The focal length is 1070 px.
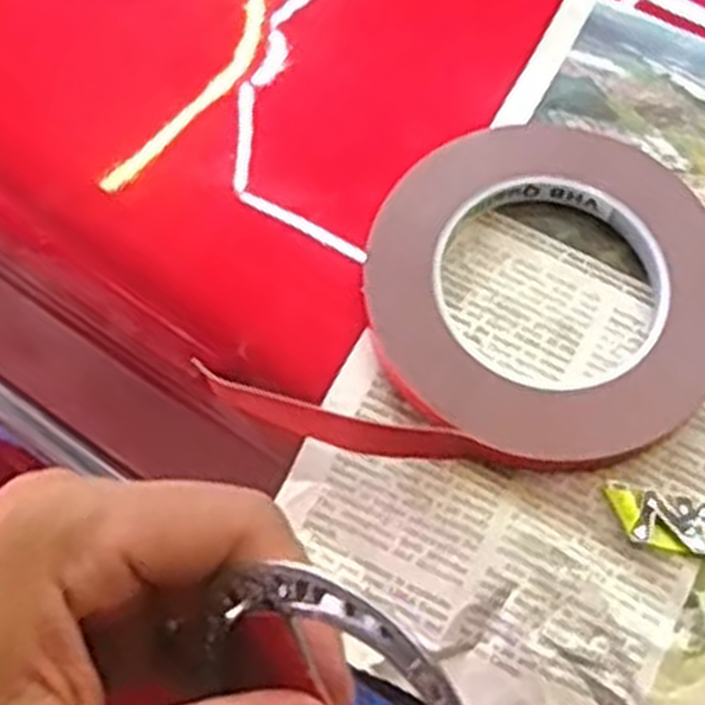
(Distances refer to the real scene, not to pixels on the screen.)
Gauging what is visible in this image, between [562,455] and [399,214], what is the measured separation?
9.8 cm

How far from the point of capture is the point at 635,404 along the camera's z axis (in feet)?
1.114

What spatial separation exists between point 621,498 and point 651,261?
87 mm

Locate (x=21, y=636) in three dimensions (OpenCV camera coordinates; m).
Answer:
(-0.066, 0.057, 0.226)

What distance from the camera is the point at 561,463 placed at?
13.18 inches

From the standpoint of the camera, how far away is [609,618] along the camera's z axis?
320 millimetres

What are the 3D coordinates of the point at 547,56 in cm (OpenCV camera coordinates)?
(7.7, -11.6, 40.9)

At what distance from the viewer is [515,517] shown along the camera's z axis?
1.091 ft

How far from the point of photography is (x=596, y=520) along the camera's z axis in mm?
334

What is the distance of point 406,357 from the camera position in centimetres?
34.7

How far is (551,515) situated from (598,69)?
17.9cm

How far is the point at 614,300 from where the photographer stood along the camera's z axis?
36.6 cm

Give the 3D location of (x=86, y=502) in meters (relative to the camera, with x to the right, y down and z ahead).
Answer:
(-0.055, 0.031, 0.234)

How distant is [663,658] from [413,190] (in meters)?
0.173

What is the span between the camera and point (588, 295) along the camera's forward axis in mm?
367

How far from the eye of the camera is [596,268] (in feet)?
1.220

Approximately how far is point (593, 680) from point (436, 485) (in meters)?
0.076
